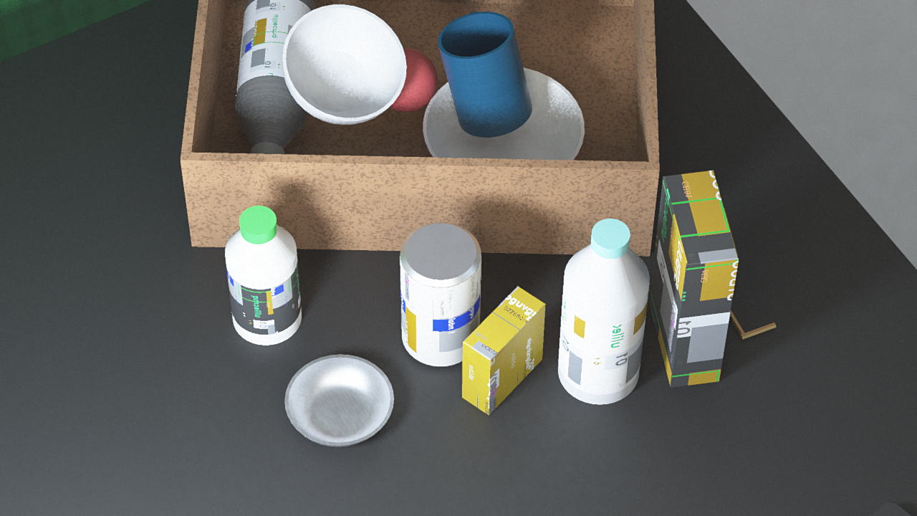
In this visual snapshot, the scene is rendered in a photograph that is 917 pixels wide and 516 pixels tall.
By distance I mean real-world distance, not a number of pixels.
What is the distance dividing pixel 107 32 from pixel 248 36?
0.521ft

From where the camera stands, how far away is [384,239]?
2.155 meters

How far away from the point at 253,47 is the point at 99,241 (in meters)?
0.223

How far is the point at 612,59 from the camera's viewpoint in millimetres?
2298

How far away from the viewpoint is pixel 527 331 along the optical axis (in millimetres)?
2035

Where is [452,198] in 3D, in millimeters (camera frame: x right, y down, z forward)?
(-5, -50, 2107)

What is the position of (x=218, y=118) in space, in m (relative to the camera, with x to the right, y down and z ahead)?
(-0.217, -0.126, 2.253)

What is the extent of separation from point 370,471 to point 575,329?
206 millimetres

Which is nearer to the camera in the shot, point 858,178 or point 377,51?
point 377,51

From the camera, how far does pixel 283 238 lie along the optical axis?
2037 millimetres

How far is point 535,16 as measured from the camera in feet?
7.644

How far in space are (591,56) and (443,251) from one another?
1.194ft

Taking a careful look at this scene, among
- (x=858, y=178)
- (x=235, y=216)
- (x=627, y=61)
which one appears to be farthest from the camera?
(x=858, y=178)

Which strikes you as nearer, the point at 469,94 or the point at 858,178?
the point at 469,94

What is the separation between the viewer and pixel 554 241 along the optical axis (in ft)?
7.062

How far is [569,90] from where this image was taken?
227.5 centimetres

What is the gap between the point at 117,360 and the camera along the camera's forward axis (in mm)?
2098
